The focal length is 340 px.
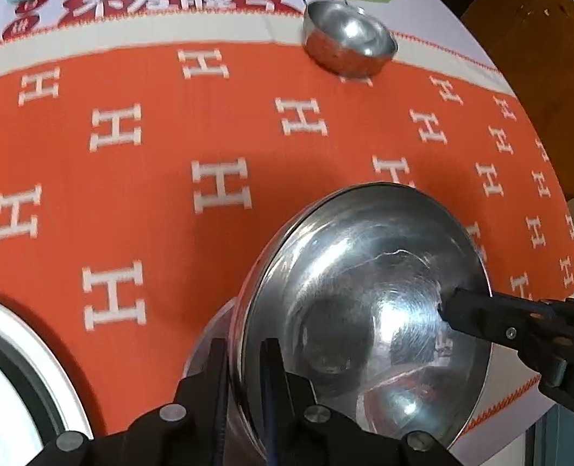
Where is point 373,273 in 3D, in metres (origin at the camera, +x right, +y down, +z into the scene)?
(0.039, 0.018, 0.146)

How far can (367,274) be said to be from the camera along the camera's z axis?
14.5 centimetres

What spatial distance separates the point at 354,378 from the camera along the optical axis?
0.472ft

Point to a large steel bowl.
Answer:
[367,309]

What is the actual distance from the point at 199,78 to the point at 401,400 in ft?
1.031

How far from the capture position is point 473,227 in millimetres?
338

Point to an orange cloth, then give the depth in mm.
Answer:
(145,152), 254 mm

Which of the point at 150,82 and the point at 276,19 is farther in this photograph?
the point at 276,19

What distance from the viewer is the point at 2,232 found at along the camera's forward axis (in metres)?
0.193

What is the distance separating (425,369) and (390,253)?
0.186 feet

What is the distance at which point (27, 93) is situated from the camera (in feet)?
0.788

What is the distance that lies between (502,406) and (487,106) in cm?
44.8

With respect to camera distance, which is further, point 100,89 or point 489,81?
point 489,81

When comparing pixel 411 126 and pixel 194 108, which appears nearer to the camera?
pixel 194 108

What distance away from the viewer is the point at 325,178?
295mm

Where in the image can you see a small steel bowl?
(348, 39)

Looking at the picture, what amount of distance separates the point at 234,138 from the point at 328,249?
0.604 ft

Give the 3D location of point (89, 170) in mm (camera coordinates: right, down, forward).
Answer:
(-157, -55, 234)

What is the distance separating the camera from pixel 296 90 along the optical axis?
327mm

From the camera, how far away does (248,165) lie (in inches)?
10.88
